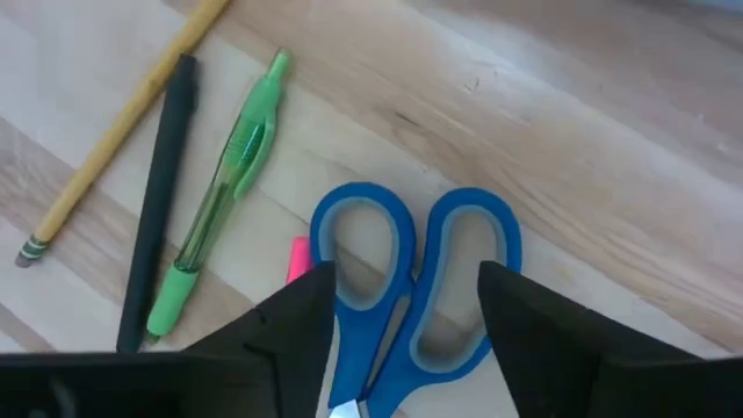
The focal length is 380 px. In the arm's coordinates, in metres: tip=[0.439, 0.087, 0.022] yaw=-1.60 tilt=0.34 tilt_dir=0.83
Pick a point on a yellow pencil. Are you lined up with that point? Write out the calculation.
Yellow pencil: pixel (117, 129)
Spot straight below the gripper: (421, 253)
Offset right in the image ≈ -0.136 m
Offset up in the image ≈ 0.046 m
Image right, in the arm's axes = (cos(yaw), sin(yaw)) = (cos(-1.60), sin(-1.60)) = (-0.029, -1.000)
Image up, in the arm's axes = (-sin(yaw), cos(yaw)) = (1.000, -0.029)
Move = offset right · image right + offset up · image up = -0.136 · (-0.029, -1.000) + 0.046 · (1.000, -0.029) = (0.050, 0.135) m
New position = tip + move = (0.439, 0.087) + (0.050, 0.135) = (0.489, 0.222) m
Distance to move = √(0.050² + 0.135²) = 0.144 m
Lined up (within 0.02 m)? 0.144 ≥ 0.02, so no
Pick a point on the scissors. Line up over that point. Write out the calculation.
Scissors: pixel (406, 267)
Spot straight below the gripper: (421, 253)
Offset right in the image ≈ -0.006 m
Offset up in the image ≈ -0.006 m
Image right, in the arm's axes = (cos(yaw), sin(yaw)) = (cos(-1.60), sin(-1.60)) = (-0.029, -1.000)
Image up, in the arm's axes = (-sin(yaw), cos(yaw)) = (1.000, -0.029)
Move = offset right · image right + offset up · image up = -0.006 · (-0.029, -1.000) + (-0.006) · (1.000, -0.029) = (-0.006, 0.006) m
New position = tip + move = (0.439, 0.087) + (-0.006, 0.006) = (0.433, 0.093) m
Distance to move = √((-0.006)² + 0.006²) = 0.008 m
Lined up to begin with (within 0.02 m)? 0.008 < 0.02, so yes
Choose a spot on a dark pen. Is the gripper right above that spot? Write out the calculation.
Dark pen: pixel (157, 221)
Spot straight below the gripper: (421, 253)
Offset right in the image ≈ -0.115 m
Offset up in the image ≈ 0.007 m
Image right, in the arm's axes = (cos(yaw), sin(yaw)) = (cos(-1.60), sin(-1.60)) = (-0.029, -1.000)
Image up, in the arm's axes = (-sin(yaw), cos(yaw)) = (1.000, -0.029)
Move = offset right · image right + offset up · image up = -0.115 · (-0.029, -1.000) + 0.007 · (1.000, -0.029) = (0.010, 0.115) m
New position = tip + move = (0.439, 0.087) + (0.010, 0.115) = (0.449, 0.202) m
Distance to move = √(0.010² + 0.115²) = 0.115 m
Lined up (within 0.02 m)? 0.115 ≥ 0.02, so no
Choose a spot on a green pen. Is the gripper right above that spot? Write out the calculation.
Green pen: pixel (226, 187)
Spot straight below the gripper: (421, 253)
Offset right in the image ≈ -0.080 m
Offset up in the image ≈ 0.022 m
Image right, in the arm's axes = (cos(yaw), sin(yaw)) = (cos(-1.60), sin(-1.60)) = (-0.029, -1.000)
Image up, in the arm's axes = (-sin(yaw), cos(yaw)) = (1.000, -0.029)
Move = offset right · image right + offset up · image up = -0.080 · (-0.029, -1.000) + 0.022 · (1.000, -0.029) = (0.024, 0.079) m
New position = tip + move = (0.439, 0.087) + (0.024, 0.079) = (0.463, 0.166) m
Distance to move = √(0.024² + 0.079²) = 0.083 m
Lined up (within 0.02 m)? 0.083 ≥ 0.02, so no
